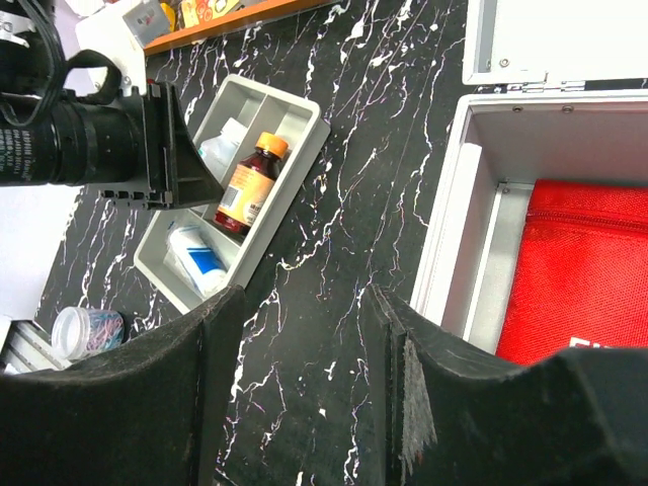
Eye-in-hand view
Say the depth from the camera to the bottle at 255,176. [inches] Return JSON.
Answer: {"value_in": 14.5}
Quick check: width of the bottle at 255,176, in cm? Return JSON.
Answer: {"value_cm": 3.7}
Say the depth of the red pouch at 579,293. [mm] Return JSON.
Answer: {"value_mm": 230}
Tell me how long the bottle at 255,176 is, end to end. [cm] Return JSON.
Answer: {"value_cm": 9.9}
